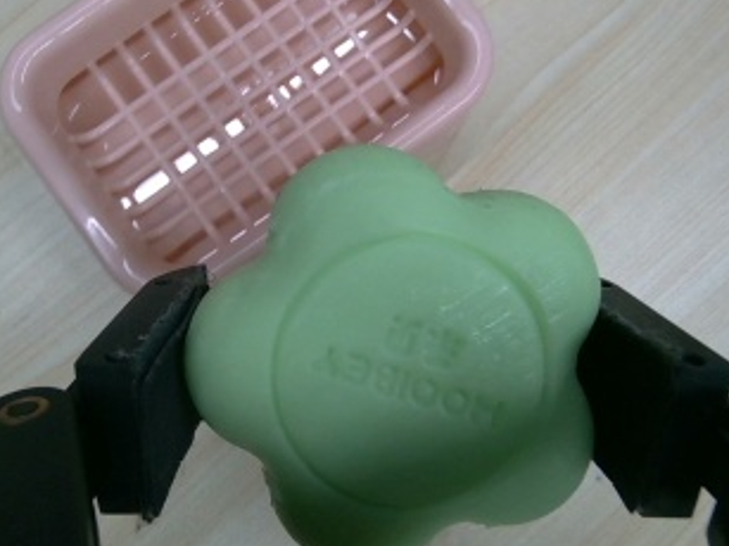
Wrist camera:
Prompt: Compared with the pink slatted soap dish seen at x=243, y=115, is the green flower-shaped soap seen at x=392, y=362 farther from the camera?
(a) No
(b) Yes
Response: (a)

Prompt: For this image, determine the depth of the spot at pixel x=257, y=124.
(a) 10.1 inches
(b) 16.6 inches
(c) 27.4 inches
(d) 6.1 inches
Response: (d)

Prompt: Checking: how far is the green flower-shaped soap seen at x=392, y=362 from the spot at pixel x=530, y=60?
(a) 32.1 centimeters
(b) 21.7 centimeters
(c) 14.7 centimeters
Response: (c)

